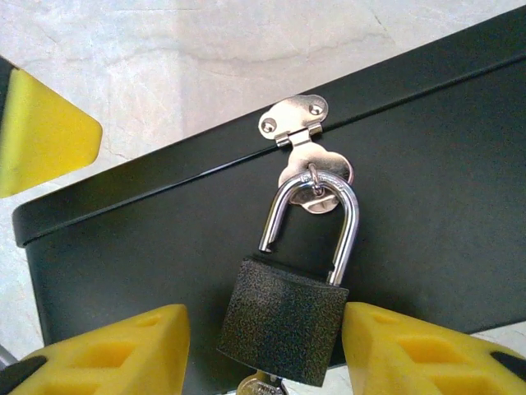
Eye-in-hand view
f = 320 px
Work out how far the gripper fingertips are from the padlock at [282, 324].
Estimated at 0.5 cm.
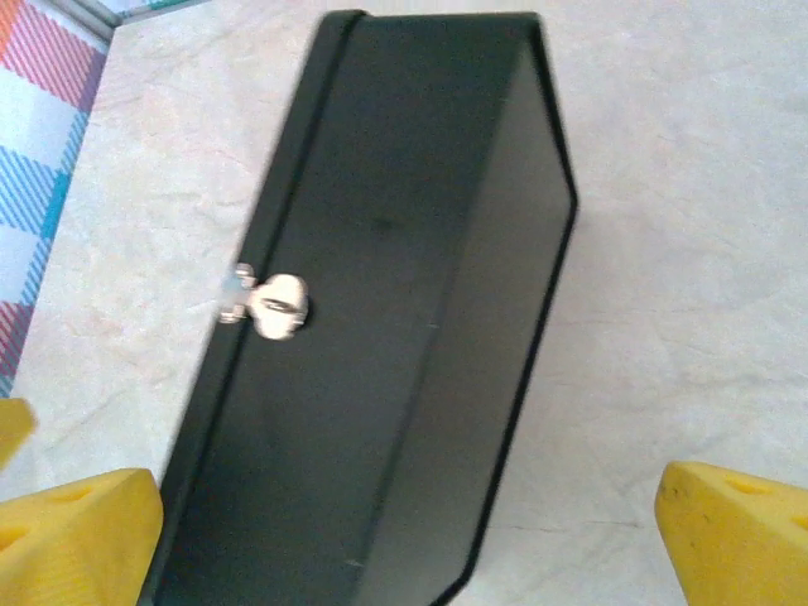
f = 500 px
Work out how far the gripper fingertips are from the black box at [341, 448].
Estimated at 6.3 cm.
